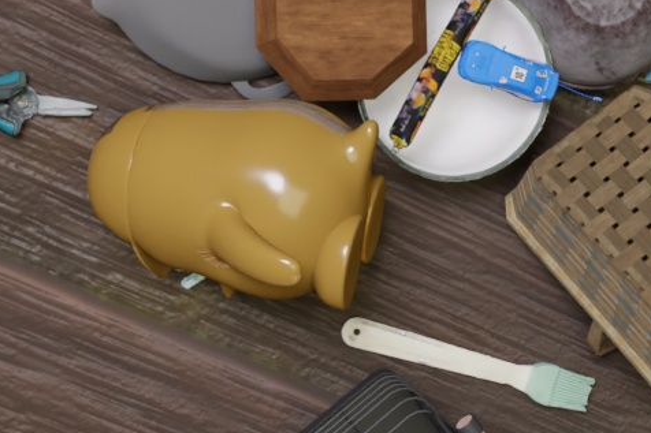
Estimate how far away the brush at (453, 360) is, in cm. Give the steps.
Edges: (345, 323), (589, 396)
True span parallel to the image plane ≈ 20.5 cm
Apparent span = √((589 − 345)² + (396 − 323)²) = 255 px
Focal length ≈ 1250 px
Depth = focal length × true span ÷ apparent span = 1250 × 20.5 ÷ 255 = 100.5 cm
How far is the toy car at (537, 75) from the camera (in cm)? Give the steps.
Edges: (459, 54), (600, 100)
True span parallel to the image plane ≈ 10.8 cm
Apparent span = √((600 − 459)² + (100 − 54)²) = 148 px
Depth = focal length × true span ÷ apparent span = 1250 × 10.8 ÷ 148 = 91.2 cm
